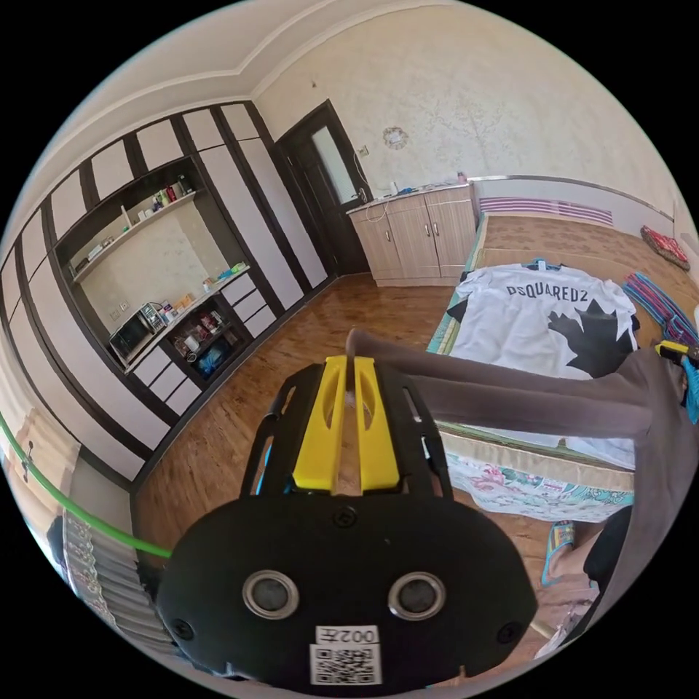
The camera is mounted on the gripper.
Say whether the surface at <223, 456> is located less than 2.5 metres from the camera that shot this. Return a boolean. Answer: True
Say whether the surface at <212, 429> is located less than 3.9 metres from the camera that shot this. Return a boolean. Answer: True
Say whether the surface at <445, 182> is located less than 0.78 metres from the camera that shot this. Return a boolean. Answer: False
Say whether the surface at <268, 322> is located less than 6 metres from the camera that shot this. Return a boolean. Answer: True
